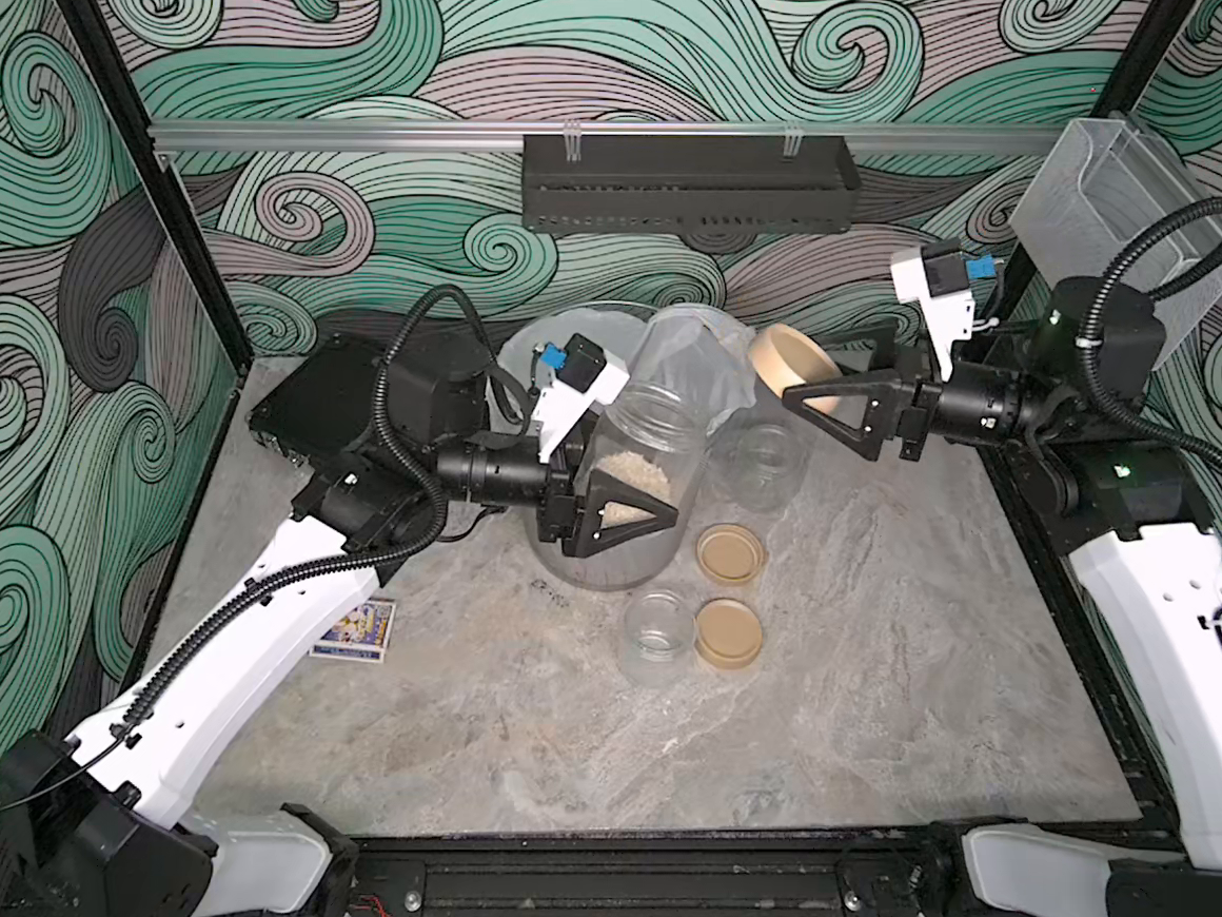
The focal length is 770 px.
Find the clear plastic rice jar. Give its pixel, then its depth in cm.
(767, 465), 99.5 cm
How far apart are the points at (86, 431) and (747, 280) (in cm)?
91.0
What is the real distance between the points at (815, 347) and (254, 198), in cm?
81.3
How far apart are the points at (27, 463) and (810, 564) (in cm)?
91.1
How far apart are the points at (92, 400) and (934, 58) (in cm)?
107.8
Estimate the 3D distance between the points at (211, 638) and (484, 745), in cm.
48.5
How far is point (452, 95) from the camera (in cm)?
95.7
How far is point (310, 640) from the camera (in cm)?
48.1
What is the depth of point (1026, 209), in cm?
98.5
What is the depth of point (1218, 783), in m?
0.40
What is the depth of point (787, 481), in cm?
100.4
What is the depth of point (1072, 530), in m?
0.48
